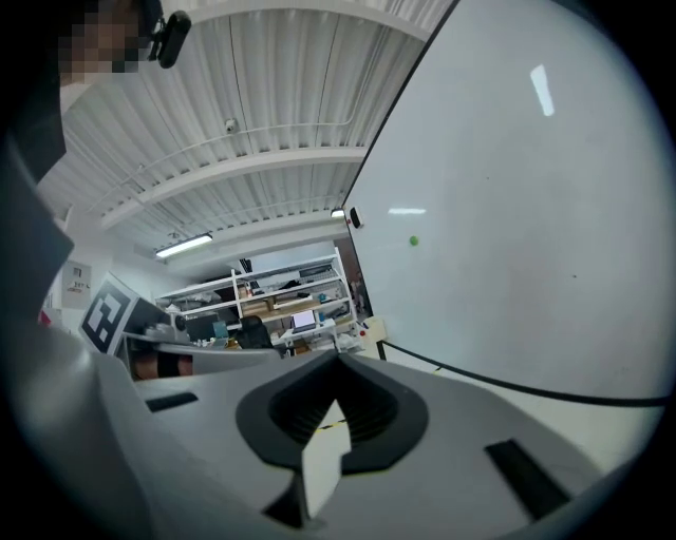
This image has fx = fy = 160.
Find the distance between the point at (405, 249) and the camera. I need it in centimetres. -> It's roughly 56.4 centimetres from the lens.
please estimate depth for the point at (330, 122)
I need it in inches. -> I'd estimate 59.3 inches.
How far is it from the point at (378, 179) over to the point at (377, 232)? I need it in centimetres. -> My estimate is 23.4 centimetres.
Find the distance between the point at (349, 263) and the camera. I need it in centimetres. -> 428.0 centimetres from the camera.
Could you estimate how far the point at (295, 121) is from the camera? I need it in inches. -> Approximately 54.1 inches.
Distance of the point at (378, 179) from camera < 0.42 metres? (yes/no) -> No
